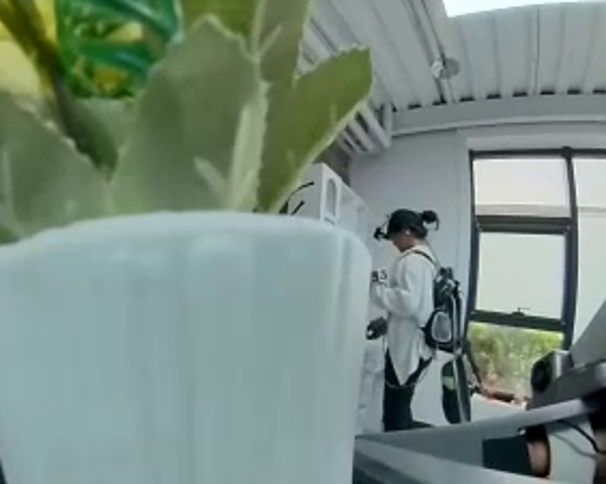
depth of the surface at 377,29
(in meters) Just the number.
2.37
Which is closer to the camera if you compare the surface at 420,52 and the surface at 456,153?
surface at 420,52
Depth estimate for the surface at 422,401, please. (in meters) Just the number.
2.82
